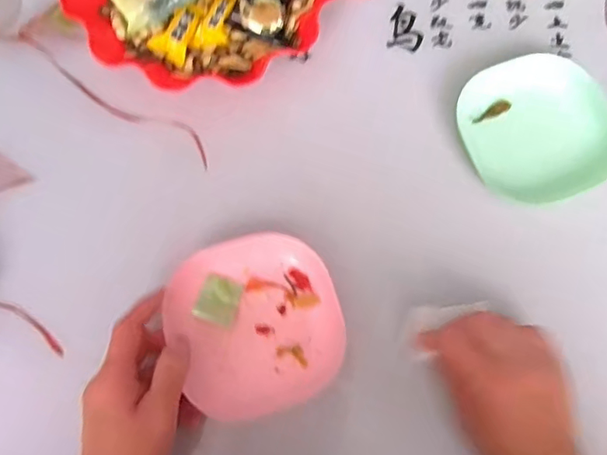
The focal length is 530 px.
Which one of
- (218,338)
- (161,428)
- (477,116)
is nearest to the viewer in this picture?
(161,428)

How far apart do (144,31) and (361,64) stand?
7.66 inches

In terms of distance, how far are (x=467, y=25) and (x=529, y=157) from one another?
0.462 feet

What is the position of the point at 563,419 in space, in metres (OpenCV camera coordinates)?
(0.170, 0.125, 0.350)

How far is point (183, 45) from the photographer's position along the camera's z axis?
0.453 metres

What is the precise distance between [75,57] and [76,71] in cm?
1.5

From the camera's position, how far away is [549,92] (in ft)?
1.480

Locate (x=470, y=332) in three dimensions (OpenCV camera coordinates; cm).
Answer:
(11.8, 7.4, 37.5)

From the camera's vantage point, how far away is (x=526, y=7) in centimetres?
48.8

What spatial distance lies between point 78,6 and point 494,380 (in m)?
0.442

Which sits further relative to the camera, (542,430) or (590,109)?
(590,109)

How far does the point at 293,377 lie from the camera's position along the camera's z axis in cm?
40.7

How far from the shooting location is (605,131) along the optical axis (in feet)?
1.426

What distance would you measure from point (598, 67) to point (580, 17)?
2.07 inches

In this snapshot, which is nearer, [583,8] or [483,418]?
[483,418]

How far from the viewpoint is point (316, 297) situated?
42.5 cm

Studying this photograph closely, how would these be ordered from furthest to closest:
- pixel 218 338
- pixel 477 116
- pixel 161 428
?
pixel 477 116, pixel 218 338, pixel 161 428

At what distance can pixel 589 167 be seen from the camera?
432 millimetres

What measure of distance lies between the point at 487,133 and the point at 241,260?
0.785 ft

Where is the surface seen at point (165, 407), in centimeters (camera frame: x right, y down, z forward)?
(-8.9, 11.6, 35.1)

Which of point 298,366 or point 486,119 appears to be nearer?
point 298,366

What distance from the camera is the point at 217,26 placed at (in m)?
0.453

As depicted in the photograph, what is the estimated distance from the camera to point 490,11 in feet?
1.595
